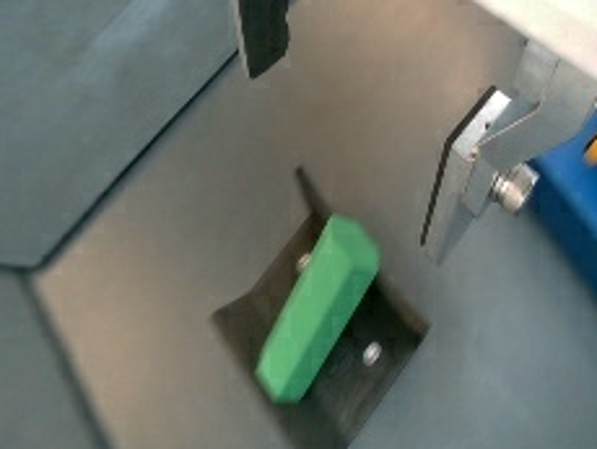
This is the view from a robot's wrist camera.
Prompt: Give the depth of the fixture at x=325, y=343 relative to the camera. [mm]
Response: I'd say 271 millimeters.

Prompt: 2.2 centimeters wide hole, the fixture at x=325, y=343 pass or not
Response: No.

